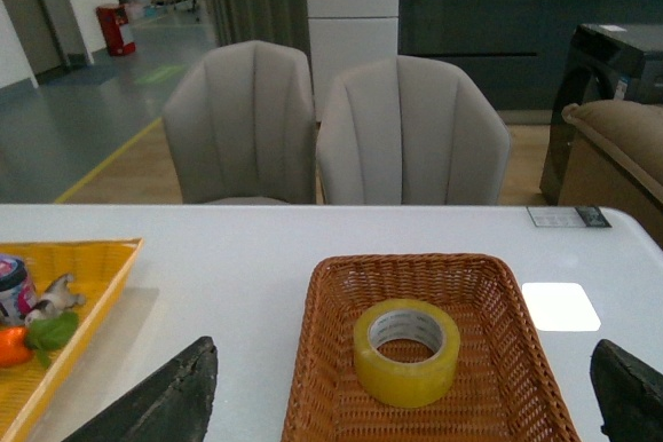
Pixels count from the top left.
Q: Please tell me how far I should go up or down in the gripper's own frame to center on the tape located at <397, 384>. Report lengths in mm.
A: Down by 270 millimeters.
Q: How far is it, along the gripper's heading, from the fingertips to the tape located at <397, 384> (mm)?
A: 246 millimeters.
